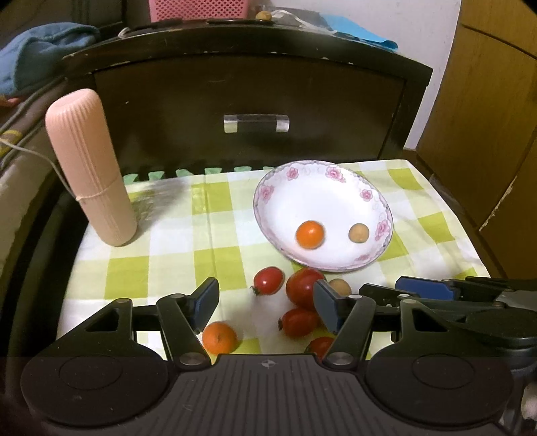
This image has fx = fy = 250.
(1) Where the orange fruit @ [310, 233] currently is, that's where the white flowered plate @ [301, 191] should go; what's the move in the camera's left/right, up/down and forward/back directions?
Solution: 0.1 cm right / 5.7 cm down / 7.1 cm back.
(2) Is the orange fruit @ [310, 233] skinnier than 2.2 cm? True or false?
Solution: False.
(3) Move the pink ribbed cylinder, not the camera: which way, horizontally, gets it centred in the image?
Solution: Right.
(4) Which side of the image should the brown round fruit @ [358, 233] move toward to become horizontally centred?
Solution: Left.
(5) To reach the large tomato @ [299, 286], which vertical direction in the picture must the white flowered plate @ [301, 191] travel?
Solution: Down.
